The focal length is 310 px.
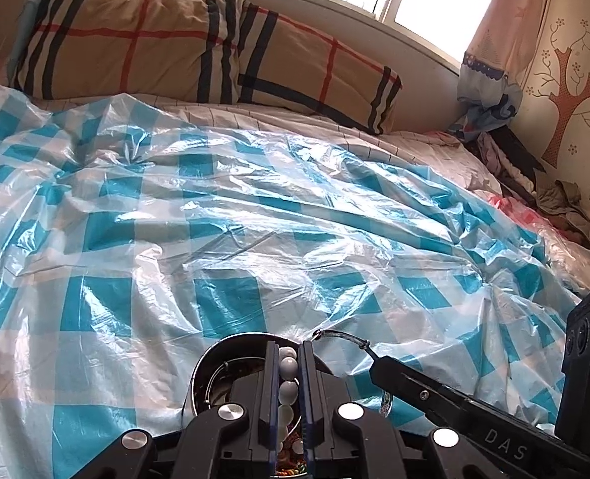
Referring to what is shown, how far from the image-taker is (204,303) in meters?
0.243

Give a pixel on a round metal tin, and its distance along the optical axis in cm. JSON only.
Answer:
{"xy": [204, 383], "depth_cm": 16.8}

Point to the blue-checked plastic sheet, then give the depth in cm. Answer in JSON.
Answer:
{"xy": [135, 257], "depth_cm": 25.6}

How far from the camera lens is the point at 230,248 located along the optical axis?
0.979 ft

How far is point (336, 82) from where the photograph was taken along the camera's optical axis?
87.6cm

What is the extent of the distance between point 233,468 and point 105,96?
0.823 meters

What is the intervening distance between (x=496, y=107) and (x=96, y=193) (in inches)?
59.42

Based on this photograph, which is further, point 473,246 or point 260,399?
point 473,246

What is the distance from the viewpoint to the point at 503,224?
54.5 cm

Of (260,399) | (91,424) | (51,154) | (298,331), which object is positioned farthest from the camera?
(51,154)

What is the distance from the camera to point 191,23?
63.8 cm

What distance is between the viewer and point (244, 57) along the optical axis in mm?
770

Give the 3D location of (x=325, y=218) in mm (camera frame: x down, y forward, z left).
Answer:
(-29, 431, -42)

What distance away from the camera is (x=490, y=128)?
1.158 m

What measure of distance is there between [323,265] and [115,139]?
433mm

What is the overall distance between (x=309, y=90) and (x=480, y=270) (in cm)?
68.0

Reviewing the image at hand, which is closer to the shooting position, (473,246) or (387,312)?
(387,312)

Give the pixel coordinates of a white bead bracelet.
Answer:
[287,390]

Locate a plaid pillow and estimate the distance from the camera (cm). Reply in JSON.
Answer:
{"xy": [195, 46], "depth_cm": 66.3}

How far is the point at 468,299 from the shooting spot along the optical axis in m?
0.345

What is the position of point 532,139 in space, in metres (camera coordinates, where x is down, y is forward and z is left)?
(-0.566, 1.223, -1.244)
